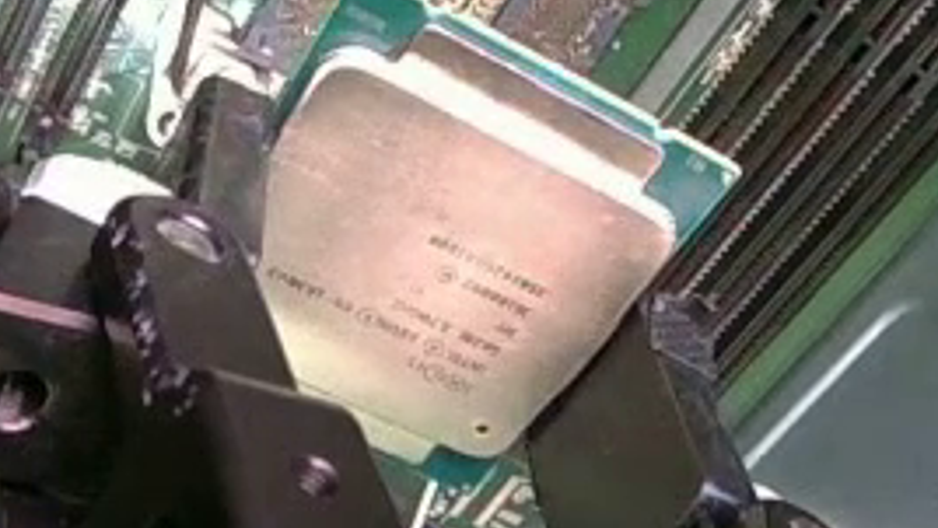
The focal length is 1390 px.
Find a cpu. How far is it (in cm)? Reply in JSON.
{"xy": [463, 246], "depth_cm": 14.5}
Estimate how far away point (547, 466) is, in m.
0.154
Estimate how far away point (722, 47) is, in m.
0.215
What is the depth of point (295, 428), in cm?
9.1
